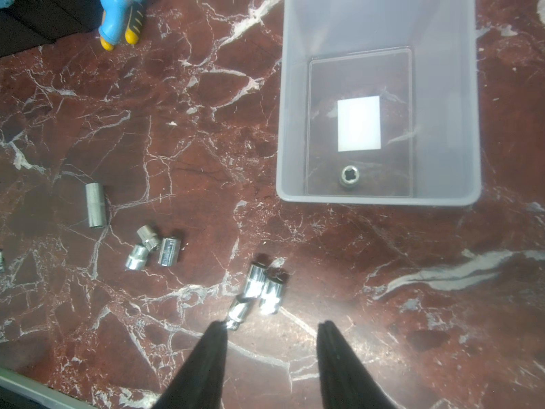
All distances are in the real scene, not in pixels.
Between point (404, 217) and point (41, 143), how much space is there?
0.451 meters

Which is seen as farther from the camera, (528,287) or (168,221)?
(168,221)

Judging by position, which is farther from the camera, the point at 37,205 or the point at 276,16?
the point at 37,205

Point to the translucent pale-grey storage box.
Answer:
[378,199]

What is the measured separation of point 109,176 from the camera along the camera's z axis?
0.904ft

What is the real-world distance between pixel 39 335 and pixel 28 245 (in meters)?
0.108

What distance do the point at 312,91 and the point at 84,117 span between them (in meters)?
0.292

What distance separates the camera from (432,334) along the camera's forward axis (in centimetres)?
18.1

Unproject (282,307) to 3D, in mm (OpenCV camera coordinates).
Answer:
(9, 87, 211)

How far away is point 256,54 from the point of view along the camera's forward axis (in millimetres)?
241

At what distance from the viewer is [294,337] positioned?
0.206 metres

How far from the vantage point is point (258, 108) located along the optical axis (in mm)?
235

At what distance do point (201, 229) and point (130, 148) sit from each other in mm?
132

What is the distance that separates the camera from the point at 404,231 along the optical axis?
192mm

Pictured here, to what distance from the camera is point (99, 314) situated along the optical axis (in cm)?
26.1

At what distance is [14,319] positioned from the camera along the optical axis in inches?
11.54

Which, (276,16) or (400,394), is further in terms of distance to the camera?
(276,16)

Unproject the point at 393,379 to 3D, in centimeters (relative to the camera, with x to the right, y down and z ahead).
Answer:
(9.6, 12.9, 18.5)
